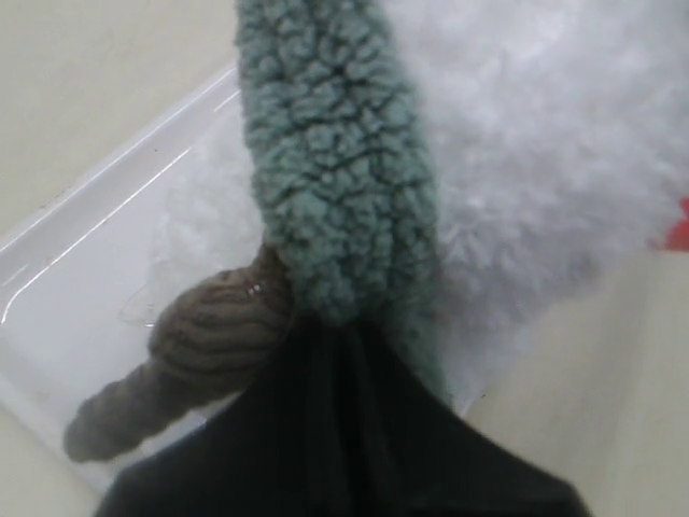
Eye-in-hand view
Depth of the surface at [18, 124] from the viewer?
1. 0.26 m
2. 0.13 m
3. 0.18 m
1. 0.26 m
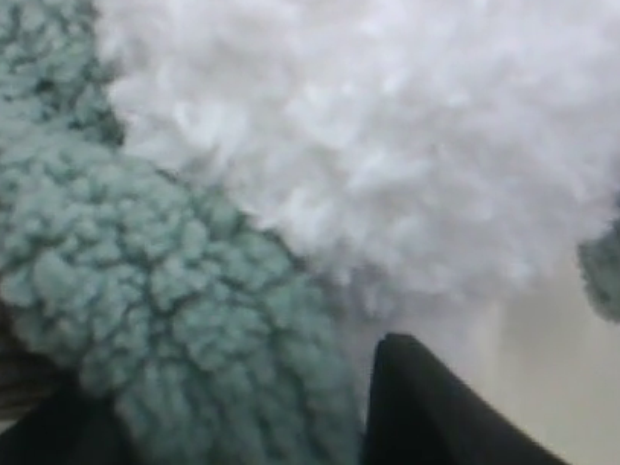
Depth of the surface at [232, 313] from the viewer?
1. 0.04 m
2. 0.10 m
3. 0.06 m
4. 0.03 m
2. 0.10 m
